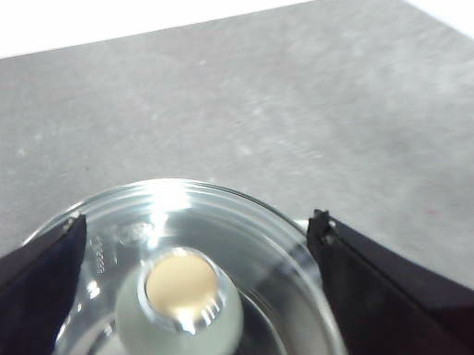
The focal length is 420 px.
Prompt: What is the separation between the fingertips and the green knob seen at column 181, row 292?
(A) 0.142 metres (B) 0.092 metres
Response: (B) 0.092 metres

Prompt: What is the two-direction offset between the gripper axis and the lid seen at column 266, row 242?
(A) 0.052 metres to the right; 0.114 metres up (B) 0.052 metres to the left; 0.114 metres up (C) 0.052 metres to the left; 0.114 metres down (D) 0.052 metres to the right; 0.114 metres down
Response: (D) 0.052 metres to the right; 0.114 metres down

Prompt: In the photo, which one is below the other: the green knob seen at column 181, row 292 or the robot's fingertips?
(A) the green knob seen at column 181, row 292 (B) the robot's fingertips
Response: (A) the green knob seen at column 181, row 292

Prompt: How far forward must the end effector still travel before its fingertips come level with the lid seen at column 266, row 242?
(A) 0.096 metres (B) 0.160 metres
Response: (B) 0.160 metres

